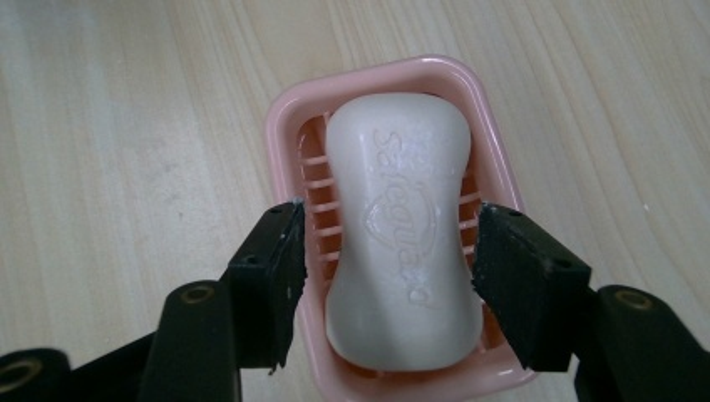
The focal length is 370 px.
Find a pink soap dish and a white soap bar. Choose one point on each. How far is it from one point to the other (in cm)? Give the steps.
Pink soap dish: at (489, 372), depth ≈ 12.0 cm
White soap bar: at (402, 304), depth ≈ 10.7 cm
Gap in the image plane ≈ 4.1 cm
Depth gap = 12.0 − 10.7 = 1.3 cm
Straight-line distance = √(gap in the image plane² + depth gap²) = √(4.1² + 1.3²) = 4.3 cm
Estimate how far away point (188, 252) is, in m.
0.159
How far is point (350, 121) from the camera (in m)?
0.121
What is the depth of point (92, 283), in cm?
15.8
